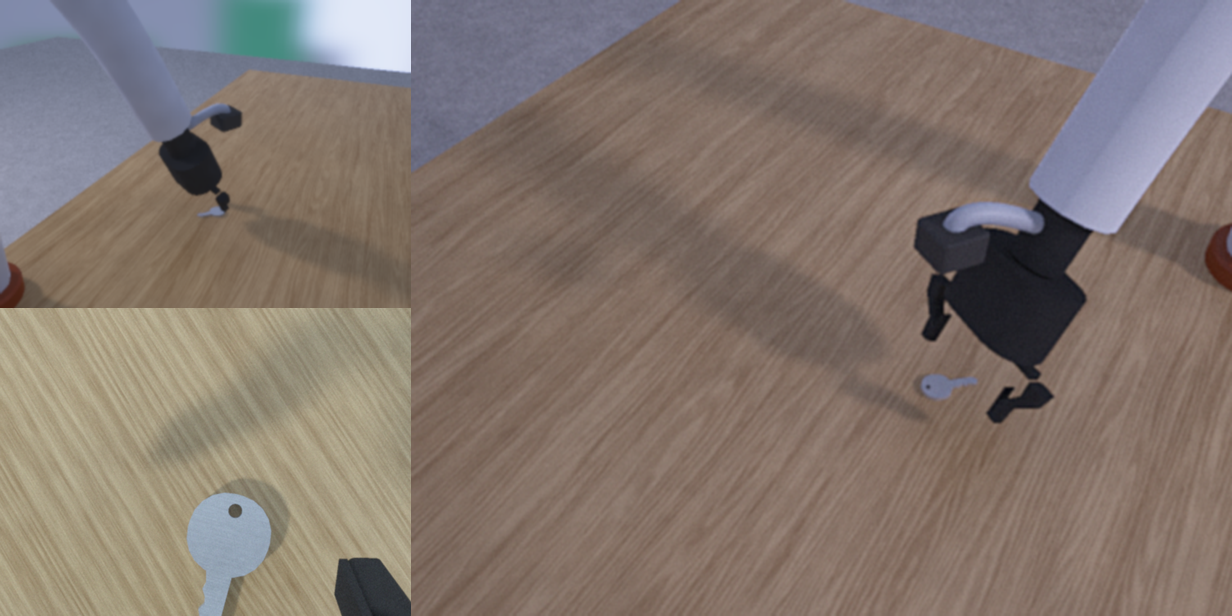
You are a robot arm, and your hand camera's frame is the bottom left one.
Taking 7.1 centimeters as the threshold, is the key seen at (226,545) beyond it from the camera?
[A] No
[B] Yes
[B] Yes
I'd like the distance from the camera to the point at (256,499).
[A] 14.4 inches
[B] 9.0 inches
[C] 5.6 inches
[C] 5.6 inches
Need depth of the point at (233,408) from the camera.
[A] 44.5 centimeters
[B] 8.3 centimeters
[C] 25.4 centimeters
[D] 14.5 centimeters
[D] 14.5 centimeters
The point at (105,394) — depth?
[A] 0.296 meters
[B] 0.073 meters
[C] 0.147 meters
[C] 0.147 meters
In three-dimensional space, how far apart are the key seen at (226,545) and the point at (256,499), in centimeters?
1.6 centimeters
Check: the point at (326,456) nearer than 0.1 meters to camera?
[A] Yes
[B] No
[B] No
